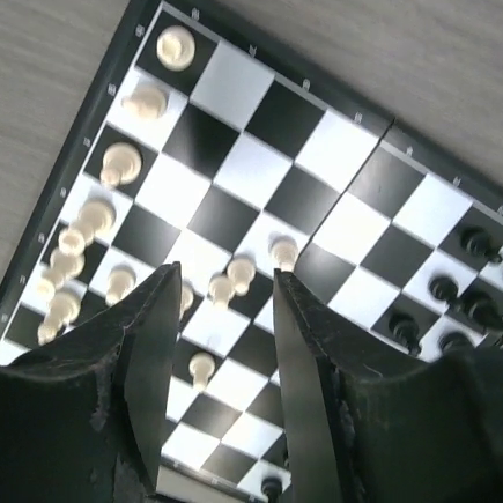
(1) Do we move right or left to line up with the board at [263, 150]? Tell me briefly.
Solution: Right, judging by the image.
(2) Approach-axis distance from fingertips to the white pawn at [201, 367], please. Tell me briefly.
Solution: 2.9 cm or so.
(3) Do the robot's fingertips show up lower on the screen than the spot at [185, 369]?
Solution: No.
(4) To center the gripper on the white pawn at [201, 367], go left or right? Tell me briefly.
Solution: I'm going with left.
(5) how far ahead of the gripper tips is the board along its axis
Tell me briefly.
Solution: Roughly 9.9 cm ahead of the tips.
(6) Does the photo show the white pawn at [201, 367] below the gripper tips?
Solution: Yes.
